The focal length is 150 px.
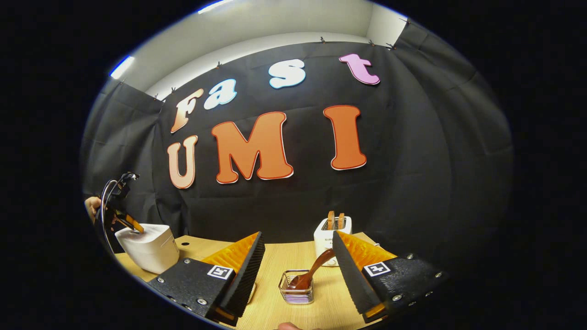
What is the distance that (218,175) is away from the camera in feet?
2.009

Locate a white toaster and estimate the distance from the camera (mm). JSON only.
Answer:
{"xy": [328, 234], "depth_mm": 393}

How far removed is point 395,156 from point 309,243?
594mm

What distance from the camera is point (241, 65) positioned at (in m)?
0.657

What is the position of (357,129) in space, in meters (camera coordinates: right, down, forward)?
(0.268, -0.191, 0.569)

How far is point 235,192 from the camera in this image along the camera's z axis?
611 mm

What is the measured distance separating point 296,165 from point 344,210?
11.89 inches

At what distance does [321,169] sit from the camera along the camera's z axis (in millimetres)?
582

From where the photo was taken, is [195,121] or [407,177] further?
[195,121]

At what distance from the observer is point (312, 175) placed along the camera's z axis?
586 mm

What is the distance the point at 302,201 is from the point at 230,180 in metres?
0.328

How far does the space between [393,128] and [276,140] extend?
1.757ft

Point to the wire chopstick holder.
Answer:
[296,293]

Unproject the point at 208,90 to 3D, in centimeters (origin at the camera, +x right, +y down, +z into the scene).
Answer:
(-51.6, -52.8, 65.6)

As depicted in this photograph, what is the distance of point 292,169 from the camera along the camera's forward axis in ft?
1.922

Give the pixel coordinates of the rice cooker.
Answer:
(146, 244)

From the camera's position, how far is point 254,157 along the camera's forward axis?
0.594 meters

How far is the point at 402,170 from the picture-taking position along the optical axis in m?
0.521
